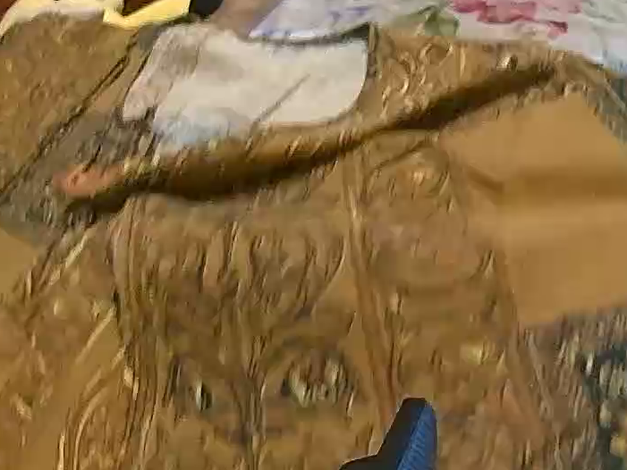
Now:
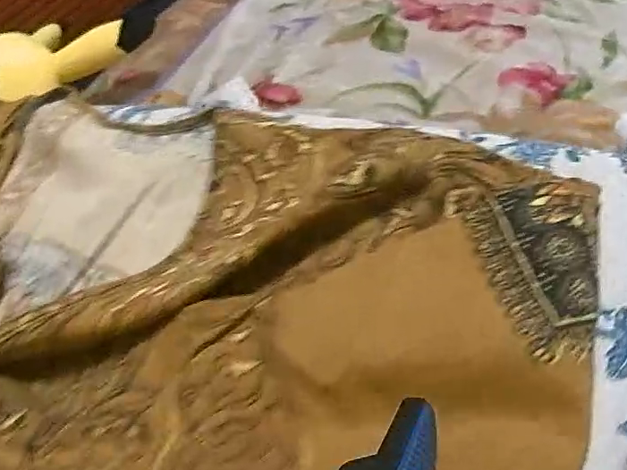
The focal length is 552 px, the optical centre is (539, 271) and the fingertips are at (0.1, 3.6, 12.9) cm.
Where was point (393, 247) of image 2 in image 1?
[531, 109]
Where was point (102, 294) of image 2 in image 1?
[286, 130]
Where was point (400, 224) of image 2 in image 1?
[535, 97]
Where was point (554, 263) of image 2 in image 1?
out of view
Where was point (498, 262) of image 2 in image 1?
[612, 116]
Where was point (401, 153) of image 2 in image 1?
[534, 52]
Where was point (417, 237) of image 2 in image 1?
[547, 104]
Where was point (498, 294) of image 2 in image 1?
[614, 133]
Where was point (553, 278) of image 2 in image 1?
out of view
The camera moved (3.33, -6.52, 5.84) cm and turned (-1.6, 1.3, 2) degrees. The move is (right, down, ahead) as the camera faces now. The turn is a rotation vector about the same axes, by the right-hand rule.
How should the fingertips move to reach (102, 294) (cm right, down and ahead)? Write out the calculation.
Match in image 1: (286, 130)
Lens distortion: too large to triangulate
Depth ≈ 13.7 cm
Right of the camera ≈ -14.1 cm
Down from the camera ≈ 0.7 cm
Offset = (right, down, depth) - fingertips = (-14.1, 0.7, 13.7) - (0.1, 3.6, 12.9) = (-14.2, -2.9, 0.8) cm
Would closing now pinch that exact spot? no
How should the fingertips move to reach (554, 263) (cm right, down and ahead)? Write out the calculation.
Match in image 1: out of view, so can't triangulate
Depth ≈ 15.2 cm
Right of the camera = (x - centre x) × depth / focal length = (554 - 539) × 15.2 / 552 = 0.4 cm
Down from the camera = (y - centre y) × depth / focal length = (263 - 271) × 15.2 / 552 = -0.2 cm
Offset = (right, down, depth) - fingertips = (0.4, -0.2, 15.2) - (0.1, 3.6, 12.9) = (0.3, -3.8, 2.3) cm
Would closing now pinch that exact spot? no
